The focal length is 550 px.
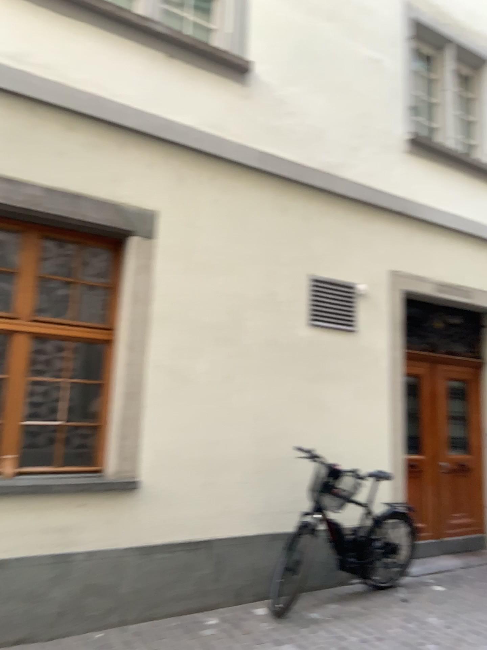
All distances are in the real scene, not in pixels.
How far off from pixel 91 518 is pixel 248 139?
3360mm

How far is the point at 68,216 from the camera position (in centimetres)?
406

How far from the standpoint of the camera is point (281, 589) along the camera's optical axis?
453cm

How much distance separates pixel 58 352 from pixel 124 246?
967 millimetres

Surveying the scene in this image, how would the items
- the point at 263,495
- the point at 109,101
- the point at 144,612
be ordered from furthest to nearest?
the point at 263,495, the point at 109,101, the point at 144,612

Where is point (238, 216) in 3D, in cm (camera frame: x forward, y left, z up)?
(486, 5, 95)

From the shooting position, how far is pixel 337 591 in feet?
15.4

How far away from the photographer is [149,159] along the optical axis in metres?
4.45

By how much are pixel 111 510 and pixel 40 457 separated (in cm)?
65

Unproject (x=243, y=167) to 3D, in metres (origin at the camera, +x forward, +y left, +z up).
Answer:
(4.93, 0.01, 1.40)

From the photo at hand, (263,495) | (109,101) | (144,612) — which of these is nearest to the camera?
(144,612)

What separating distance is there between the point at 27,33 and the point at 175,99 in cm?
120

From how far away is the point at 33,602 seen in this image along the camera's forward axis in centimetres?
358

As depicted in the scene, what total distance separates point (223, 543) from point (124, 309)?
201cm

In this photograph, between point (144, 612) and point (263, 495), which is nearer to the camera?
point (144, 612)

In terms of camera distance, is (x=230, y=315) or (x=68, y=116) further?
(x=230, y=315)

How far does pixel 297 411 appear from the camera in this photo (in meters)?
4.92

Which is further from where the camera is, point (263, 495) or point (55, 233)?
point (263, 495)

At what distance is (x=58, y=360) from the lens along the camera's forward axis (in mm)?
4125

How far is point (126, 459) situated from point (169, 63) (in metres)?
3.30

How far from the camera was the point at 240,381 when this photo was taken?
15.3 feet

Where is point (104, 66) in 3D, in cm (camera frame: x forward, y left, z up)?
(431, 111, 202)

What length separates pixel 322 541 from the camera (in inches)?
179
